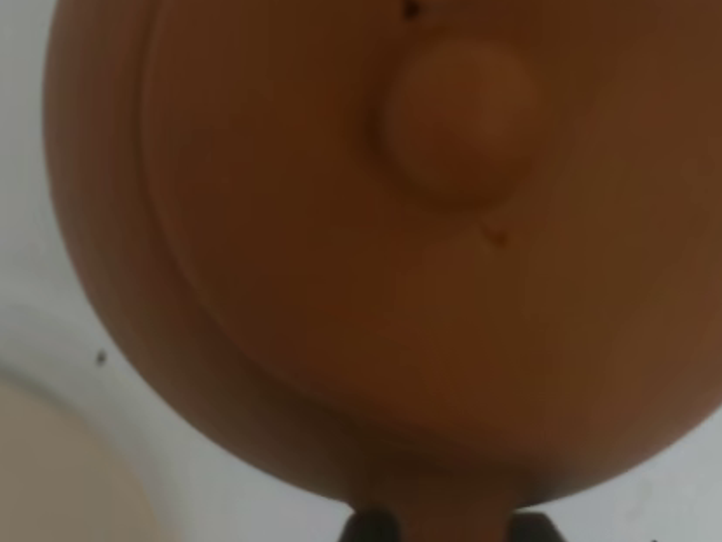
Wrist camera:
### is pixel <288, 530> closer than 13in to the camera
Yes.

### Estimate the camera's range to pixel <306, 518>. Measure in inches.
8.9in.

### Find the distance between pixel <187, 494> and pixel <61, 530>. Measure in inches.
1.1in.

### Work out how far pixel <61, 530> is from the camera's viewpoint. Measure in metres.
0.226m.

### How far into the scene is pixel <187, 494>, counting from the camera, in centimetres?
22.4cm.

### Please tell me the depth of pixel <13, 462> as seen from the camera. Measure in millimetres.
225mm.

